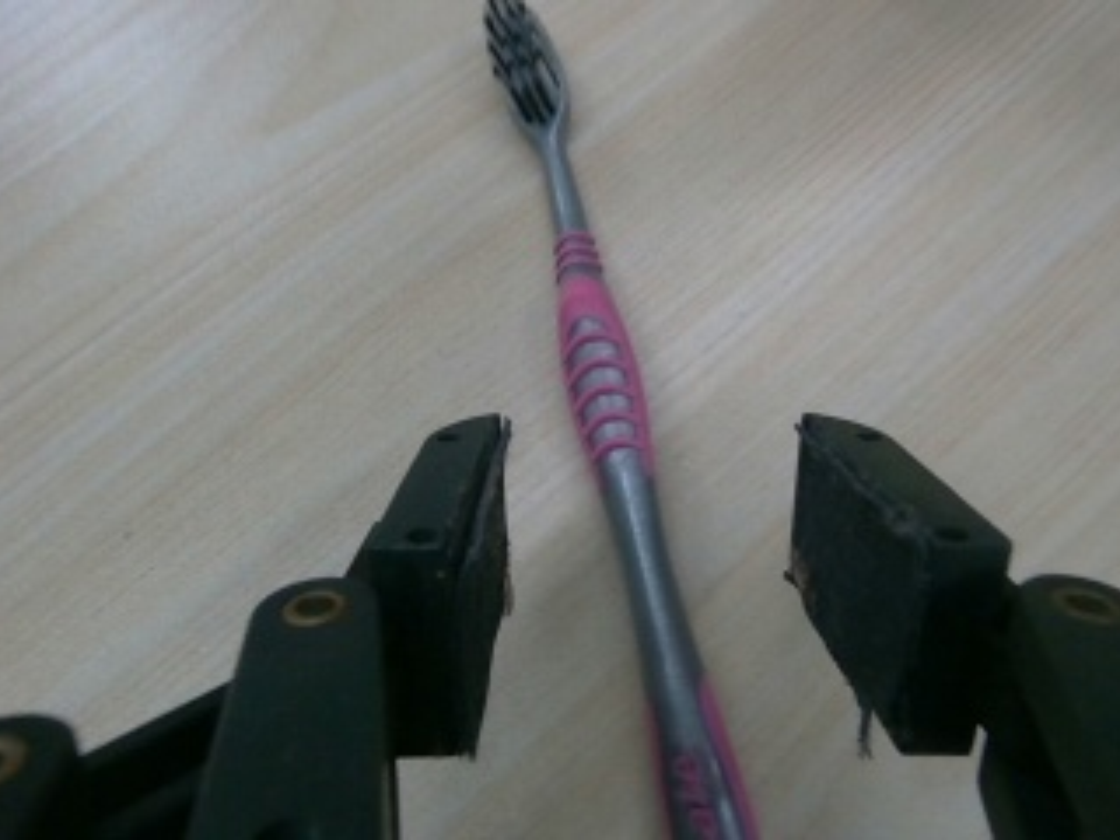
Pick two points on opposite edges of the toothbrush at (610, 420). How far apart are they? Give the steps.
True size ≈ 1.2 cm
Edges: (578, 429), (646, 411)
Apparent size = √((646 - 578)² + (429 - 411)²) = 70 px
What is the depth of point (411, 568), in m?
0.07
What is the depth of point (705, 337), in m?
0.14
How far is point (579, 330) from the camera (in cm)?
13.7
